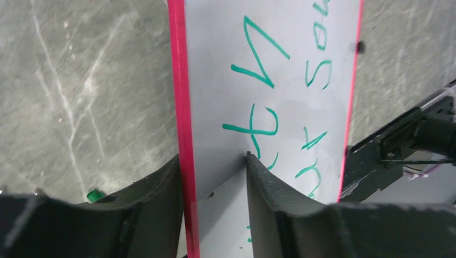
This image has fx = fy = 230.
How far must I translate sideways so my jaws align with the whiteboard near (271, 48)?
right 3.6 cm
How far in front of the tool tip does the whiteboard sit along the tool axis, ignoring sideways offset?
approximately 6.5 cm
